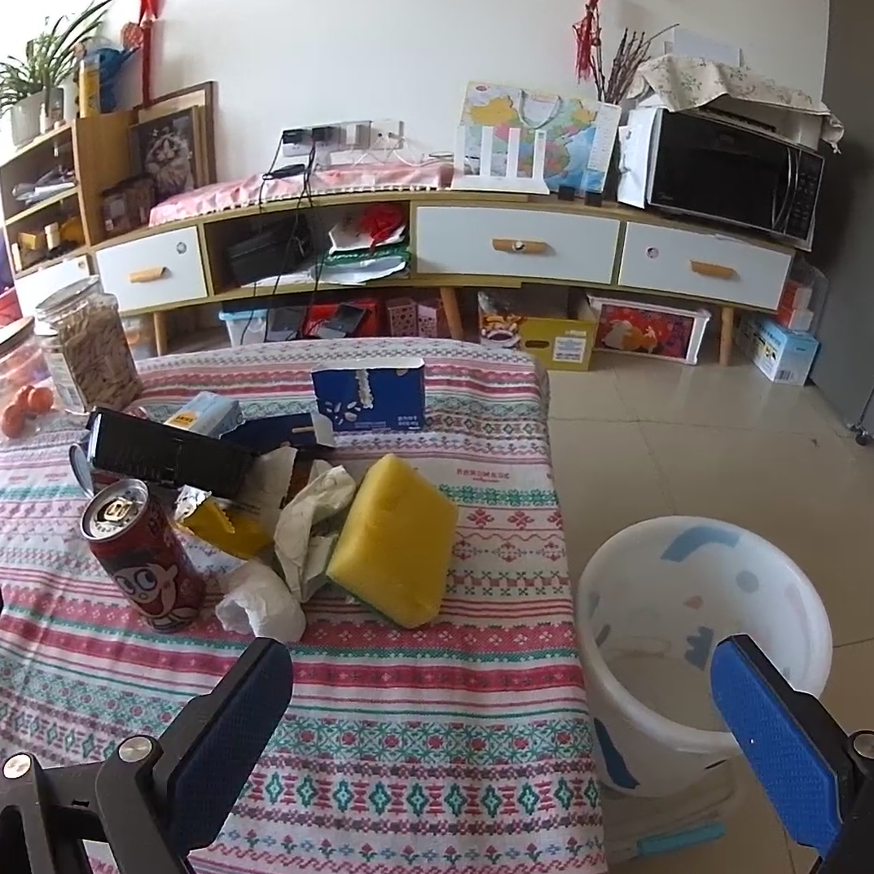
Prompt: If each had a box made to fit it snugly and you swapped their boxes, which would rattle around loosely, the microwave @ (693, 164) or the yellow sponge? Answer in JSON.
Response: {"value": "the yellow sponge"}

Prompt: False or true: the yellow sponge is not smaller than the microwave @ (693, 164) in real life? Answer in JSON.
Response: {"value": "false"}

